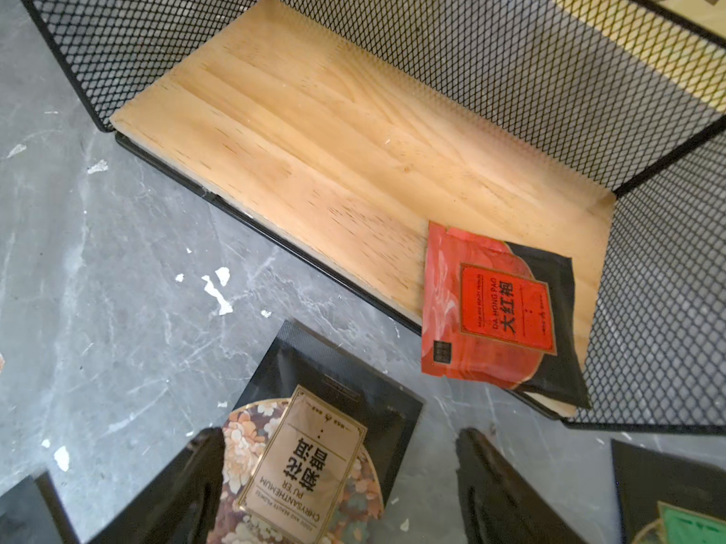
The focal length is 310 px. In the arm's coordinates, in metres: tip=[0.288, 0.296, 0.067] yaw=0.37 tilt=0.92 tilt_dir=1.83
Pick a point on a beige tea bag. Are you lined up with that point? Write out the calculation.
Beige tea bag: at (304, 470)
Spot straight below the gripper: (322, 440)
Error right in the picture: about -0.007 m
Error up in the picture: about -0.010 m
Picture right, in the arm's axes = (cos(yaw), sin(yaw)) = (cos(0.37), sin(0.37)) = (0.932, 0.362)
Picture up, in the arm's axes = (-sin(yaw), cos(yaw)) = (-0.362, 0.932)
Move = error right * picture right + error up * picture up = -0.007 * (0.932, 0.362) + (-0.010) * (-0.362, 0.932) = (-0.003, -0.012) m
Goal = tip + move = (0.288, 0.296) + (-0.003, -0.012) = (0.285, 0.284) m
Distance to move = sqrt((-0.003)^2 + (-0.012)^2) = 0.012 m
Lined up (within 0.02 m)? 0.012 < 0.02, so yes
